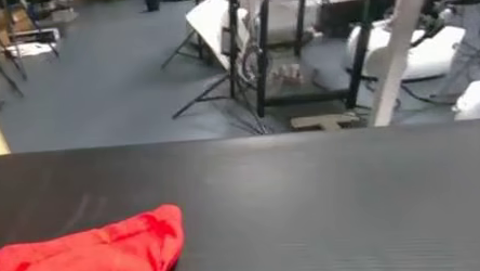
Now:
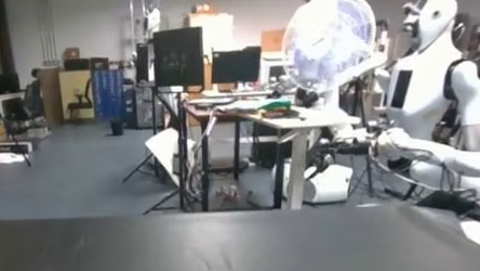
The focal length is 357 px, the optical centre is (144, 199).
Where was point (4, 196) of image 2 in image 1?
[31, 95]
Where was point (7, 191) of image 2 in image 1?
[33, 88]
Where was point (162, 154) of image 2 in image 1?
[207, 30]
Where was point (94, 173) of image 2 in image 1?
[129, 60]
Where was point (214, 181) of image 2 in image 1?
[272, 60]
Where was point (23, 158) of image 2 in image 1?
[49, 48]
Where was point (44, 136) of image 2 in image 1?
[72, 18]
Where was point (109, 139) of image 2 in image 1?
[144, 16]
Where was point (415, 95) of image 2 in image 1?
out of view
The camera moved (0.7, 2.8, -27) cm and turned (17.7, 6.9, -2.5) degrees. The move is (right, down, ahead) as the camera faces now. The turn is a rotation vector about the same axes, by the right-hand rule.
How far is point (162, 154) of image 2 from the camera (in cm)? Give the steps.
In image 1: (207, 30)
Lens distortion: small
Corrected for the turn = (207, 30) rotated by (-17.7, -6.9, 2.5) degrees = (164, 154)
Parallax in x = 164 - 162 = 2 px, too small to triangulate
Depth ≈ 322.6 cm
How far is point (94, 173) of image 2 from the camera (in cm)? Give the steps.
In image 1: (129, 60)
Lens distortion: small
Corrected for the turn = (129, 60) rotated by (-17.7, -6.9, 2.5) degrees = (91, 175)
Parallax in x = 91 - 94 = -3 px, too small to triangulate
Depth ≈ 385.6 cm
